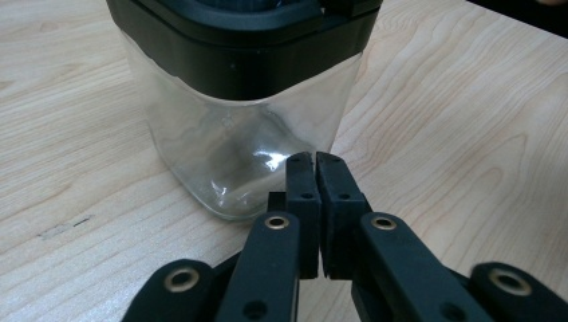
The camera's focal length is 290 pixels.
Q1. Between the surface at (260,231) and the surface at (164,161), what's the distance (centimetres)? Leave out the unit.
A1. 15.5

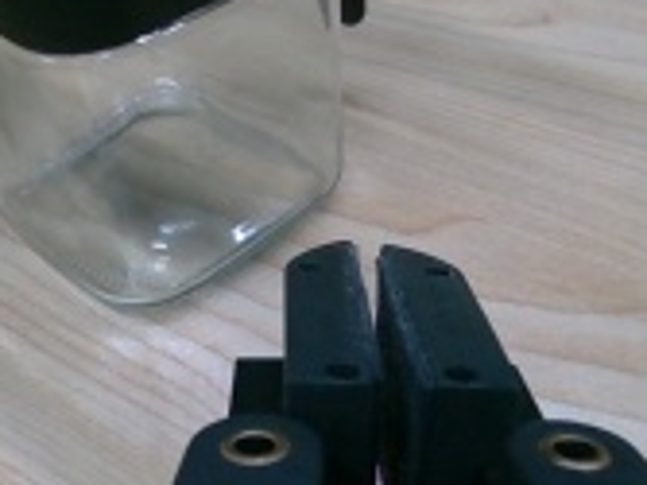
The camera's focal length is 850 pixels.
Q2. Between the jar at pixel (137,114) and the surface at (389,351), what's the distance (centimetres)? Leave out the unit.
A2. 8.7

